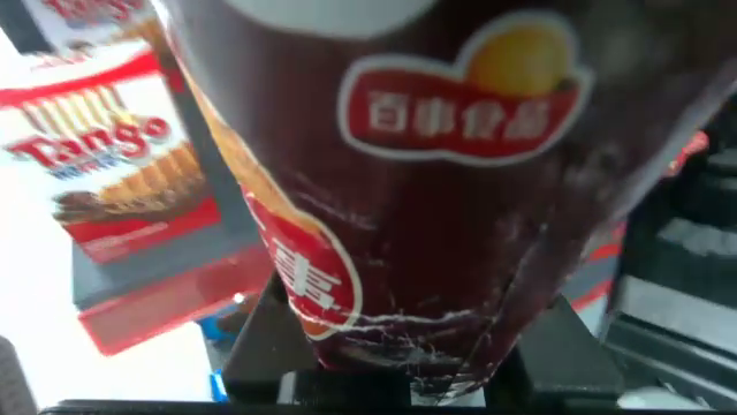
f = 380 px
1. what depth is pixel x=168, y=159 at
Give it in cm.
24.9 cm
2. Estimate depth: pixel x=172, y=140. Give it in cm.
24.2 cm
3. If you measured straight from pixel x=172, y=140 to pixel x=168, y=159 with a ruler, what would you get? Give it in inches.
0.6 in
